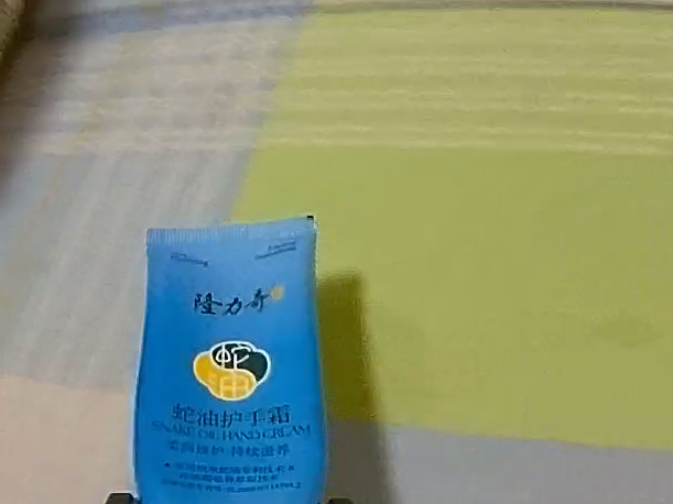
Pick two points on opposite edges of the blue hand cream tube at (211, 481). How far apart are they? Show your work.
Real size: about 3.2 cm
Edge pixels: (135, 484), (322, 478)
Size in the image = sqrt((322 - 135)^2 + (484 - 478)^2) = 187 px
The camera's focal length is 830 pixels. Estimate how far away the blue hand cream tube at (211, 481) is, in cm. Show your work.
Depth = focal length * real size / size in the image = 830 * 3.2 / 187 = 14.2 cm
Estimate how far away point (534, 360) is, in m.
0.201
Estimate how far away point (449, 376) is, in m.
0.207
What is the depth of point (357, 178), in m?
0.253
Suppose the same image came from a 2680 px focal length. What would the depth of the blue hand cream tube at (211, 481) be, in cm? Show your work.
Depth = focal length * real size / size in the image = 2680 * 3.2 / 187 = 45.9 cm
